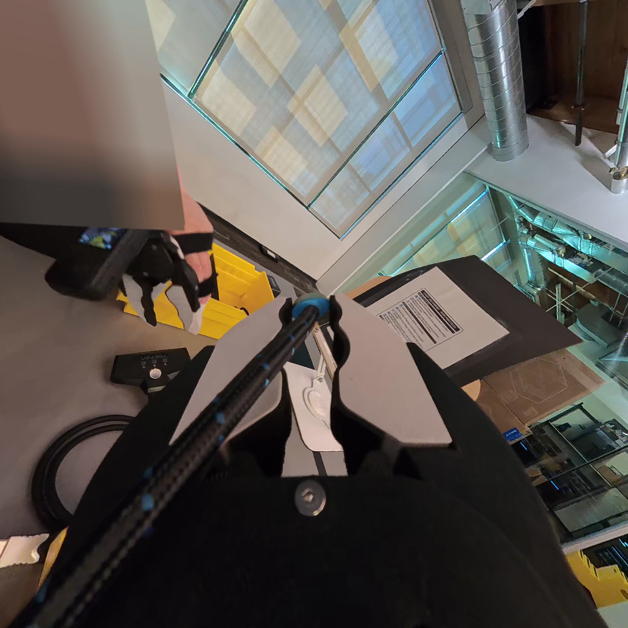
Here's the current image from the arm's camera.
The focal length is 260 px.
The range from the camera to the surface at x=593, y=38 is 2.22m.
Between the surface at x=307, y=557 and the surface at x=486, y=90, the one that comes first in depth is the surface at x=307, y=557.
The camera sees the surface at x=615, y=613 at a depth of 2.77m.
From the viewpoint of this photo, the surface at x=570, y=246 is 3.14m away.
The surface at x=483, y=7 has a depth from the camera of 1.83m.
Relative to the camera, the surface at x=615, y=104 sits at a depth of 2.43m.
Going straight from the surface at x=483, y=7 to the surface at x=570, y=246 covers 2.65m.
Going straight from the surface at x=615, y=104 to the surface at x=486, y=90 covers 1.21m.
